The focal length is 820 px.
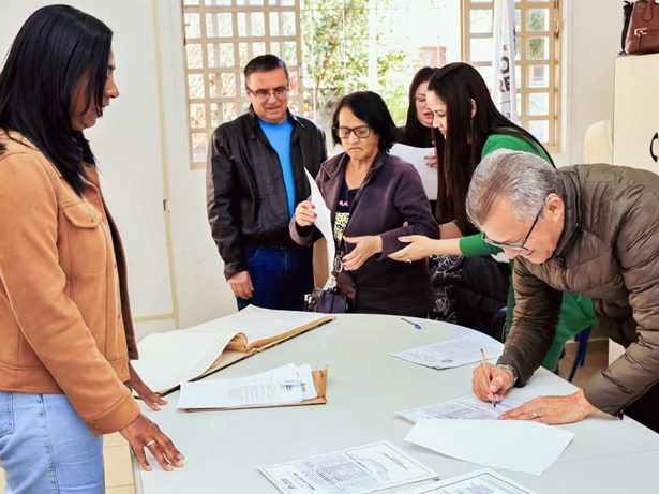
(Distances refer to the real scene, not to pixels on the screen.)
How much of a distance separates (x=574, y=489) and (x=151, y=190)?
3207mm

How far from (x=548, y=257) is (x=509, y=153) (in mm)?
236

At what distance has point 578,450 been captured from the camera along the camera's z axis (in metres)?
1.58

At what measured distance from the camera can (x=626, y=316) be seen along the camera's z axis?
6.11 ft

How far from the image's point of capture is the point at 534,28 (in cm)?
465

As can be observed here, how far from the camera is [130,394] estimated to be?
1528mm

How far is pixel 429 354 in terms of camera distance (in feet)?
7.35

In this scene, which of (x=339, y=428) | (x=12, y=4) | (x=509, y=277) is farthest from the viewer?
(x=12, y=4)

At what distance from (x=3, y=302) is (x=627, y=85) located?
11.2 feet

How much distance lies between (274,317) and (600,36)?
2.91 meters

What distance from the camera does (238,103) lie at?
4.39 metres

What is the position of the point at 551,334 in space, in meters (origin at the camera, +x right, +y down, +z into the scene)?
(0.55, 0.22, 2.03)

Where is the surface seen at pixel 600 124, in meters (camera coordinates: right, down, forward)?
(1.46, -0.66, 4.39)

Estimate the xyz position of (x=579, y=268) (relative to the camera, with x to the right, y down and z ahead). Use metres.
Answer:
(0.51, 0.04, 1.68)

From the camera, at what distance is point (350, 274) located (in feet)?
9.38

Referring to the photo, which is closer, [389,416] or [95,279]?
[95,279]

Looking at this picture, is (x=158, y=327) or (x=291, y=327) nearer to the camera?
(x=291, y=327)

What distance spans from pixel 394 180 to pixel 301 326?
2.18ft

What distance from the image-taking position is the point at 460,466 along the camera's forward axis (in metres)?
1.52

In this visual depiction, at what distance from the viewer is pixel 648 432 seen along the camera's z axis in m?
1.67

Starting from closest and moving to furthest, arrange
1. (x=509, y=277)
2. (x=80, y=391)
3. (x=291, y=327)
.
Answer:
(x=80, y=391) < (x=291, y=327) < (x=509, y=277)

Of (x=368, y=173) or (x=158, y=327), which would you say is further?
(x=158, y=327)

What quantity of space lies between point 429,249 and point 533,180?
102cm
